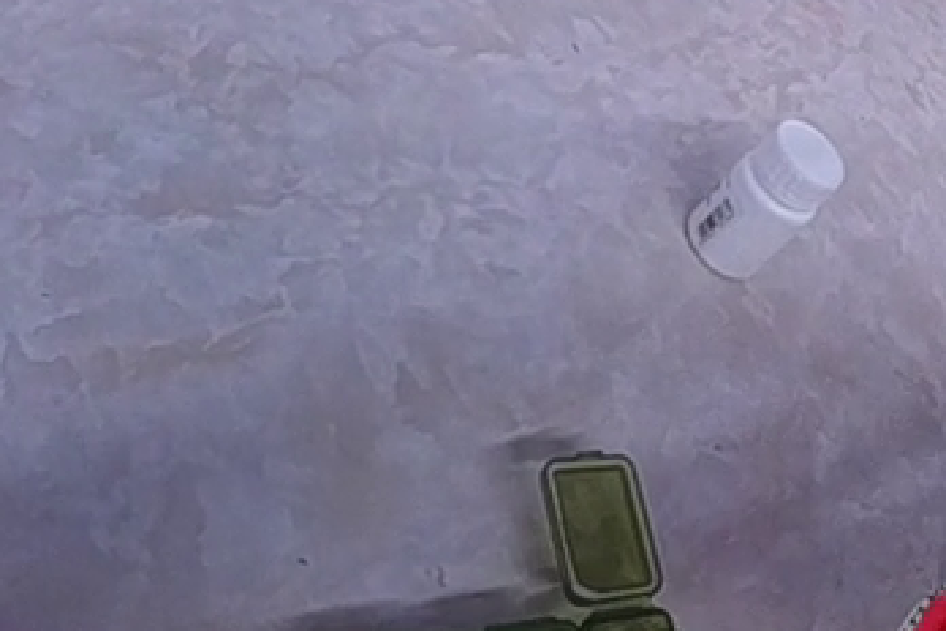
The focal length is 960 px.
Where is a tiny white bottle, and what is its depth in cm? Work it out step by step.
Location: (765, 199)
Opposite edges: (731, 167), (797, 233)
Span in the image = √((797 - 731)² + (233 - 167)²) = 93 px
Physical span ≈ 3.2 cm
Distance from the camera = focal length · physical span / span in the image = 960 · 3.2 / 93 = 33.0 cm
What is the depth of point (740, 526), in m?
0.287
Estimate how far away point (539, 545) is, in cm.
26.2
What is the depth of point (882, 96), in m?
0.451
